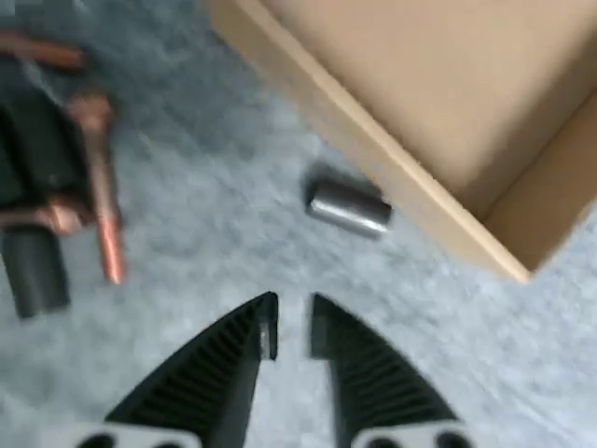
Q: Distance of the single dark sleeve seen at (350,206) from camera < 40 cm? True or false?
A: true
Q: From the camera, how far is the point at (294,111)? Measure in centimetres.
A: Estimated at 17.8 cm.
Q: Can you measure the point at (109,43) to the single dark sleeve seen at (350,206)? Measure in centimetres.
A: About 11.3 cm, straight-line.
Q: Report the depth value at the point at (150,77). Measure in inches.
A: I'd say 6.5 in.
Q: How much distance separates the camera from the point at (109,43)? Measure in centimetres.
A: Close to 16.2 cm.
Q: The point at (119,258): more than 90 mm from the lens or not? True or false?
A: true
